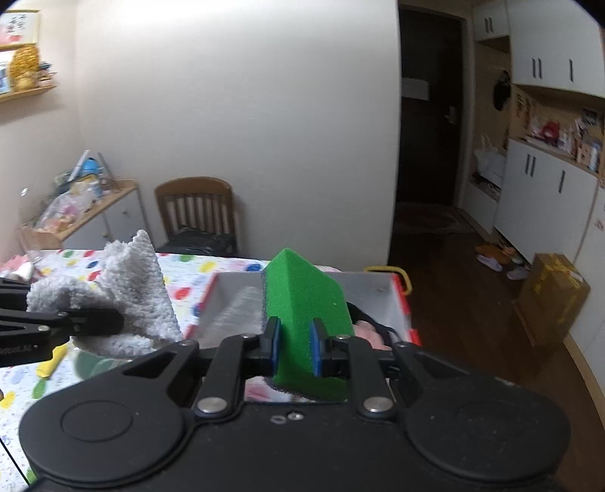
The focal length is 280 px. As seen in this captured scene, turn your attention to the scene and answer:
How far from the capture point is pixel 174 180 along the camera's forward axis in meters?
1.18

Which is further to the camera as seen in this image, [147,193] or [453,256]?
[453,256]

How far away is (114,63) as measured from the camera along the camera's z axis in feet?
2.91

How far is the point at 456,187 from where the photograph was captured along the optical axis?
8.205ft

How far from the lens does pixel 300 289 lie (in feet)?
0.59

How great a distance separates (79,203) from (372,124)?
1.23 m

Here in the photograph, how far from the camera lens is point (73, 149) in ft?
3.36

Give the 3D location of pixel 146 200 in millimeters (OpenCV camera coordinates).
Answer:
(-770, -296, 1269)

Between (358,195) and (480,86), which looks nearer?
(358,195)

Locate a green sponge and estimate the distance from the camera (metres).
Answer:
[303,303], 0.170 metres

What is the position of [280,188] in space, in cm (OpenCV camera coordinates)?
(-7.5, -30.4, 120.2)

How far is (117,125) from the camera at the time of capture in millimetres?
1063

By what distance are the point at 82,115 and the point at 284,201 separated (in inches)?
47.66

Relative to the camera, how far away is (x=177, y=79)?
0.96 metres

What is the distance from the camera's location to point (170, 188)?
1.19m

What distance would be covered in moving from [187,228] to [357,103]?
37.19 inches

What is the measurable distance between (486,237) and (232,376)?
2573 millimetres

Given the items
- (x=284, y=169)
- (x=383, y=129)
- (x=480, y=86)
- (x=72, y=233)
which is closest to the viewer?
(x=72, y=233)
